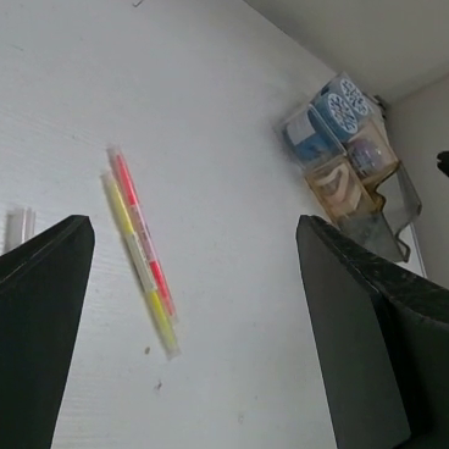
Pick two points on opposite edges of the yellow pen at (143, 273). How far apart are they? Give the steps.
True size ≈ 15.1 cm
Endpoints: (106, 172), (174, 354)
Size in pixels = √((174 − 106)² + (354 − 172)²) = 194 px
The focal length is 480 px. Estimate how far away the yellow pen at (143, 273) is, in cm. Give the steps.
Distance from the camera = focal length × true size ÷ size in pixels = 480 × 15.1 ÷ 194 = 37.4 cm
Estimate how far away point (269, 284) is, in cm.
48.2
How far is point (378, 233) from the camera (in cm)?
59.1
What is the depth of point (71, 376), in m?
0.302
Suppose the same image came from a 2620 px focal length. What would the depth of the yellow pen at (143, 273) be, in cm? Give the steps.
Distance from the camera = focal length × true size ÷ size in pixels = 2620 × 15.1 ÷ 194 = 203.9 cm
